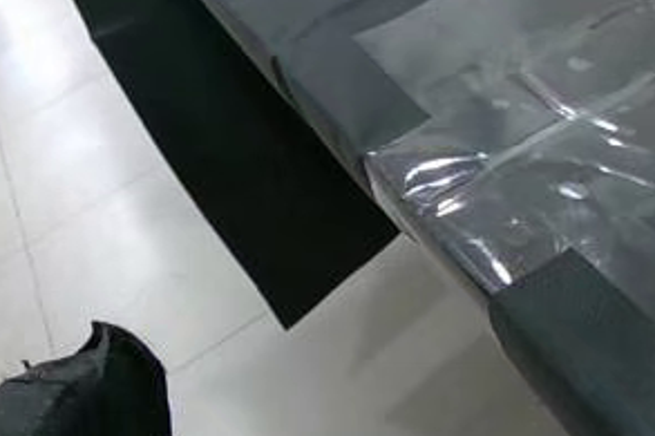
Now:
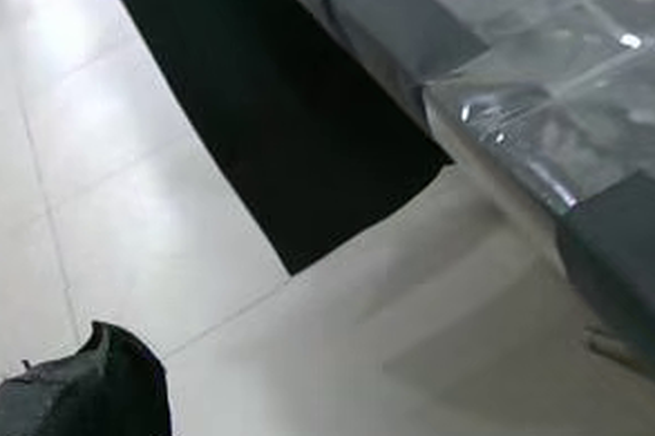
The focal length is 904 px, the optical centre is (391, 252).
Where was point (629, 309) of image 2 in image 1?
[559, 392]
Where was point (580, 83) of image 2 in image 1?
[515, 155]
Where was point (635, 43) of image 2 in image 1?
[570, 114]
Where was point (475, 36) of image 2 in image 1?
[416, 104]
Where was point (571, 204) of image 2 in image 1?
[506, 282]
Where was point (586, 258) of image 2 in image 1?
[519, 339]
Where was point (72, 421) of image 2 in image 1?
on the gripper
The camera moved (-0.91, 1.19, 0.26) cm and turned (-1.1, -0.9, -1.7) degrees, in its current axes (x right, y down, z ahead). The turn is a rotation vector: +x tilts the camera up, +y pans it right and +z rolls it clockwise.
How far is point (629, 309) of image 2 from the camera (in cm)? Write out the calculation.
In image 1: (559, 392)
Lens distortion: small
Corrected for the turn = (559, 392) rotated by (1.1, 0.9, 1.7) degrees = (569, 380)
Parallax in y = 380 - 309 = 71 px
Pixels from centre = 380 - 252 = 128 px
Depth = (focal length * move down - pixels from centre * move ahead) / parallax = (904 * 1.19 - 128 * 0.26) / 71 = (1075.76 - 33.28) / 71 = 1042.48 / 71 = 14.7 cm
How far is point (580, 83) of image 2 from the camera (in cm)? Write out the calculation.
In image 1: (515, 155)
Lens distortion: small
Corrected for the turn = (515, 155) rotated by (1.1, 0.9, 1.7) degrees = (533, 141)
Parallax in y = 141 - 83 = 58 px
Pixels from centre = 141 - 252 = -111 px
Depth = (focal length * move down - pixels from centre * move ahead) / parallax = (904 * 1.19 - (-111) * 0.26) / 58 = (1075.76 - (-28.86)) / 58 = 1104.62 / 58 = 19.0 cm
